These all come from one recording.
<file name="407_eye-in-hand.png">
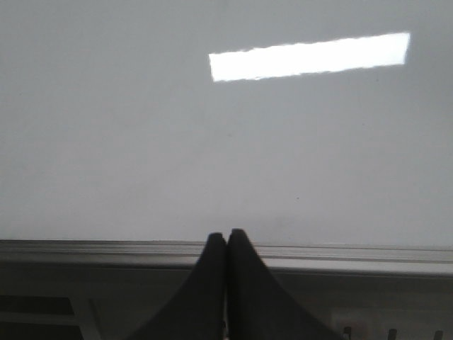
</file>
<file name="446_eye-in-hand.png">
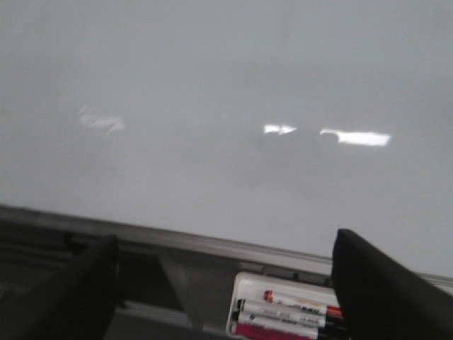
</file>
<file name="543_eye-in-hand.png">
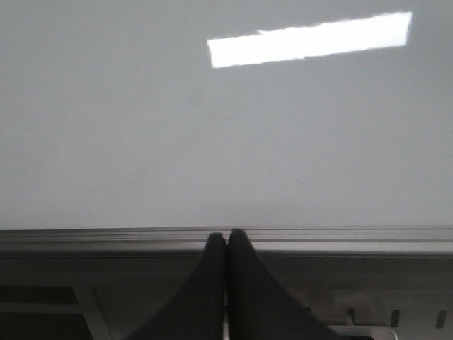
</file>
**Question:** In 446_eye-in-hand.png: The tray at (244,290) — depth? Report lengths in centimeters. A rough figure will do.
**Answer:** ~47 cm

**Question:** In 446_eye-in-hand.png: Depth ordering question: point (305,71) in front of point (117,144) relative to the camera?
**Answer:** yes

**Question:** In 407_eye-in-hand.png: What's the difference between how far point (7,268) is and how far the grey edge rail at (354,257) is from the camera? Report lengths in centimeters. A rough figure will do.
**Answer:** ~5 cm

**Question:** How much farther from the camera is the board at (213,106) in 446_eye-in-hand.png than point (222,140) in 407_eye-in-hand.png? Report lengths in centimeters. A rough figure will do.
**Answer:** 5 cm

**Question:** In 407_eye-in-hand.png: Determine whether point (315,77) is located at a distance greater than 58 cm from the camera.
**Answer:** no

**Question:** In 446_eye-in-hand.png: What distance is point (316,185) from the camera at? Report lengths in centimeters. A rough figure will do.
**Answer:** ~32 cm

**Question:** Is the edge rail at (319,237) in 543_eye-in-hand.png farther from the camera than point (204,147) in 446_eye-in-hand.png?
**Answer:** no

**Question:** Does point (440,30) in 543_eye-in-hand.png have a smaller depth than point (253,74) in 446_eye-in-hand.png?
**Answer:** yes

